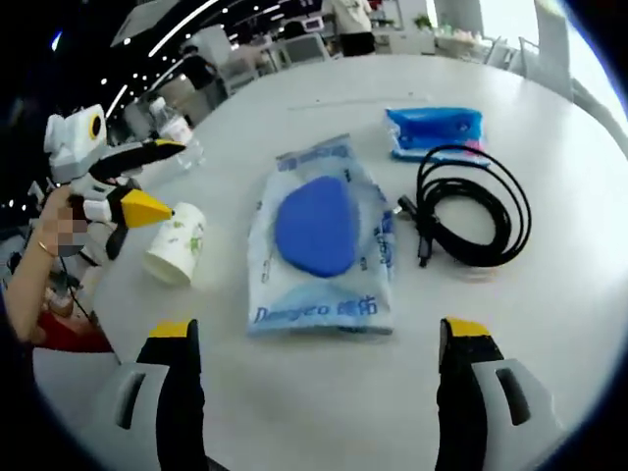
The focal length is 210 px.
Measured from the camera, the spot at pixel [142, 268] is 24.7 cm away.
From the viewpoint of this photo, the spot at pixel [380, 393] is 10.4 cm away.
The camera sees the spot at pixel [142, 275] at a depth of 23.8 cm.
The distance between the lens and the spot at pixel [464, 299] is 12.1 cm.
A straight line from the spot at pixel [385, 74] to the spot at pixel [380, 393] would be 63.8 cm long.
